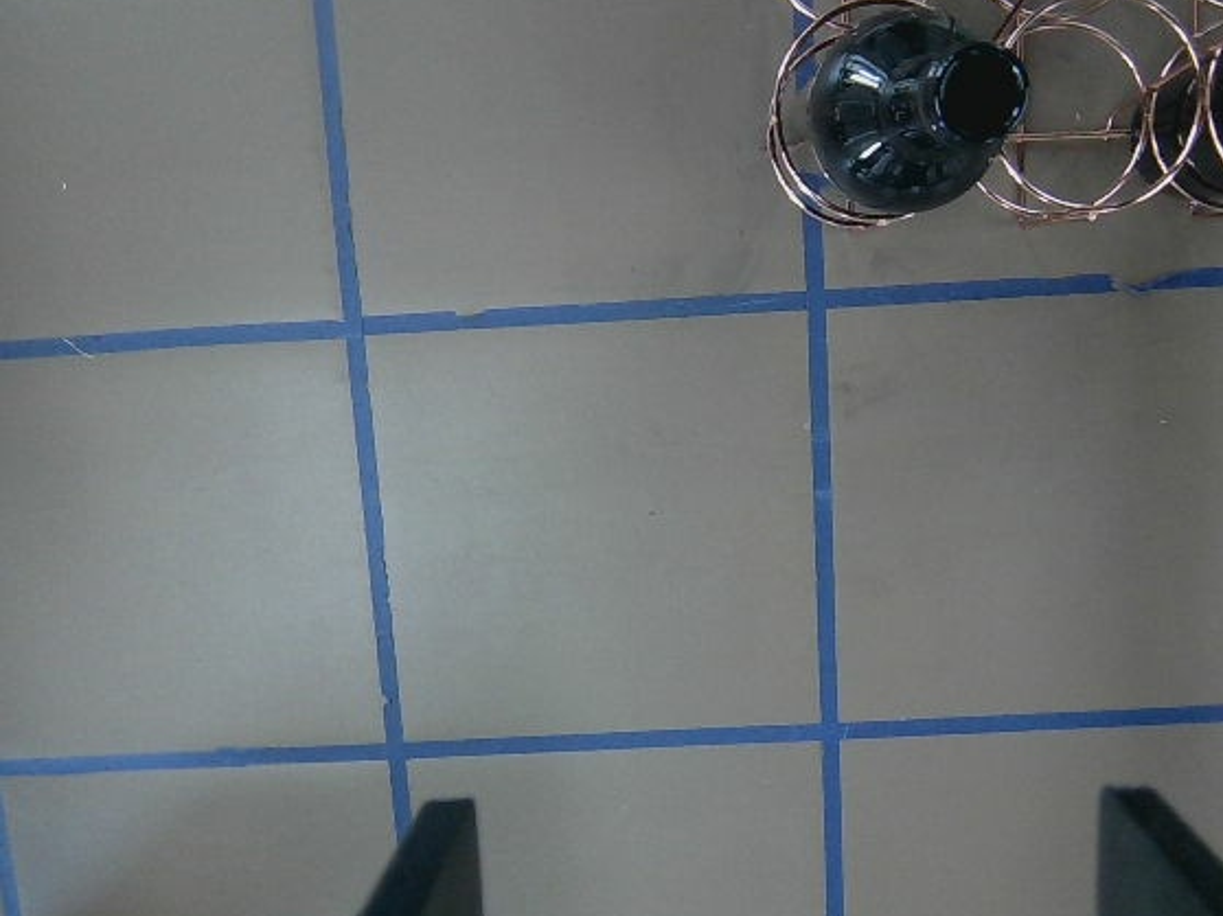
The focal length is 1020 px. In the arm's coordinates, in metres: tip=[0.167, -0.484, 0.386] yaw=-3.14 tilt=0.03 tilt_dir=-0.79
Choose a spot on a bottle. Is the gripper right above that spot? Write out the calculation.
Bottle: at (888, 145)
Going straight down, the gripper lands at: (747, 484)
Offset right in the image ≈ 0.048 m
Offset up in the image ≈ 0.140 m
Image right, in the arm's axes = (cos(yaw), sin(yaw)) = (cos(-3.14), sin(-3.14)) = (-1.000, -0.002)
Image up, in the arm's axes = (-sin(yaw), cos(yaw)) = (0.002, -1.000)
Move = offset right × image right + offset up × image up = 0.048 × (-1.000, -0.002) + 0.140 × (0.002, -1.000) = (-0.048, -0.140) m
Target = tip + move = (0.167, -0.484) + (-0.048, -0.140) = (0.119, -0.624) m
Distance to move = √((-0.048)² + (-0.140)²) = 0.148 m
Lined up (within 0.02 m)? 0.148 ≥ 0.02, so no
